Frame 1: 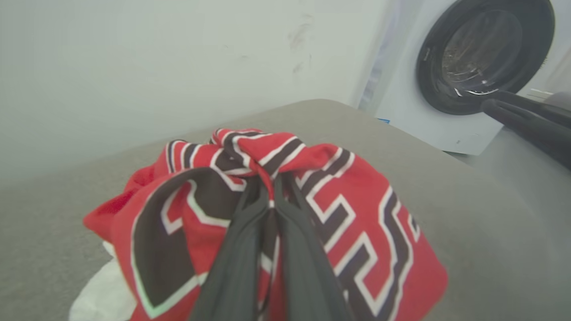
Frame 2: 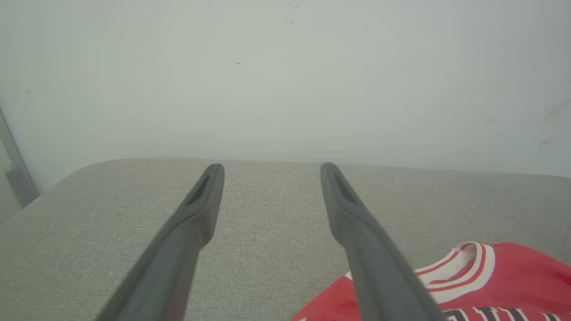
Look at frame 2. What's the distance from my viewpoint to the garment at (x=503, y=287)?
roughly 21.4 centimetres
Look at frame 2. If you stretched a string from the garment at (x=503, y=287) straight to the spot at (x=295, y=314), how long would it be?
roughly 18.5 centimetres
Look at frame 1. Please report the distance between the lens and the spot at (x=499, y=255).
roughly 31.3 centimetres
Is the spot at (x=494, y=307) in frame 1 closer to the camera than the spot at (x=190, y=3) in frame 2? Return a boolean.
true
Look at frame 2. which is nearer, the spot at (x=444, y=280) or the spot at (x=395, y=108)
the spot at (x=444, y=280)
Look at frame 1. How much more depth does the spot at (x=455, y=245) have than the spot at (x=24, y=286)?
roughly 12.8 centimetres
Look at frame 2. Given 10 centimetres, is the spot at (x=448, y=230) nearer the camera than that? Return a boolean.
false
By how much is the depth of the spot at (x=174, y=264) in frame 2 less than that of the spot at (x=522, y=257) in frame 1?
25.3 centimetres
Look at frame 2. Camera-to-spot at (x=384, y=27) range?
roughly 52.8 centimetres
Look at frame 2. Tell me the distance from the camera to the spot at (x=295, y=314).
roughly 22.2 centimetres
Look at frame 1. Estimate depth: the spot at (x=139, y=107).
roughly 46.7 centimetres
